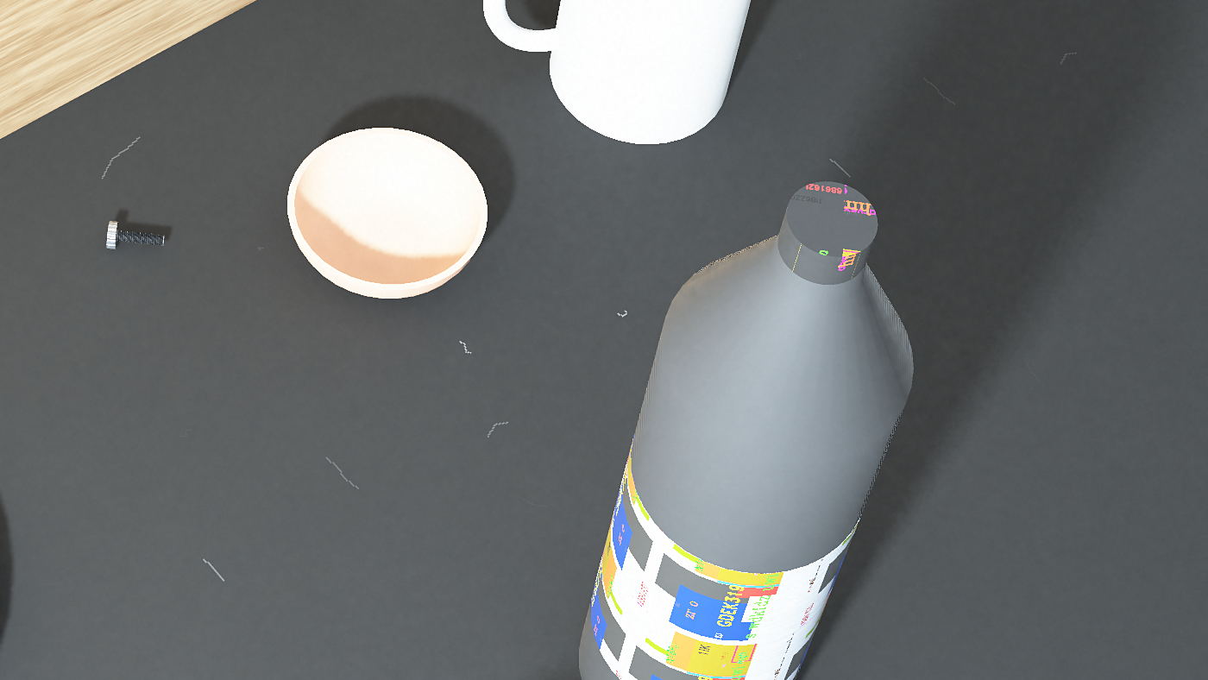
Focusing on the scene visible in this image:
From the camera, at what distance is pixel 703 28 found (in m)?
1.305

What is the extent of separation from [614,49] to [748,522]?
1.118 feet

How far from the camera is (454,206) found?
1.318m

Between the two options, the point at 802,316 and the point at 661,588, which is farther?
the point at 661,588

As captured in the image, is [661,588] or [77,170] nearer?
[661,588]

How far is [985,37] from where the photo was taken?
1430mm

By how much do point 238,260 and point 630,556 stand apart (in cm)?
28.3

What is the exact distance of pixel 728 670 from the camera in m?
1.132

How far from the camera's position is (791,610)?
110.2 centimetres

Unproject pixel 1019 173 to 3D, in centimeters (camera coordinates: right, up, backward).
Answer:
(19.3, 7.7, -138.7)

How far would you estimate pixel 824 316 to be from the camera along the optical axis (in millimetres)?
980

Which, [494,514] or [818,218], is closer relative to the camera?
[818,218]

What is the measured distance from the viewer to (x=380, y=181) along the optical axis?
1326mm

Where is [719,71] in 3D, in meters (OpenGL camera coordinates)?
(0.052, 0.121, -1.345)

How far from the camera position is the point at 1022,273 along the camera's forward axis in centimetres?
135.5

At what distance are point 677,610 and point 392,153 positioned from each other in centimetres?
30.9

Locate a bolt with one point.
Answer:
(130, 236)

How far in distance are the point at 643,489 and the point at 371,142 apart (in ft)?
0.998
